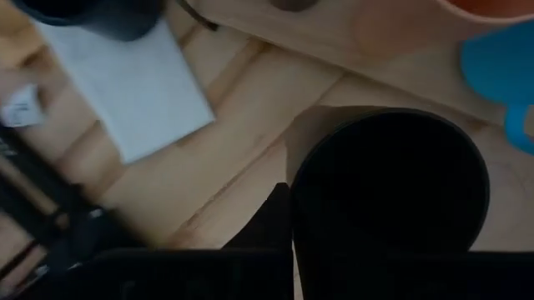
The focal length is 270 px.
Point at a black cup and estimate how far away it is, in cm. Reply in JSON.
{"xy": [119, 19], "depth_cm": 22.7}
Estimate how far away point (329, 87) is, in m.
0.284
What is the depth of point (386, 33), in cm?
17.9
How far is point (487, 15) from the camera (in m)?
0.129
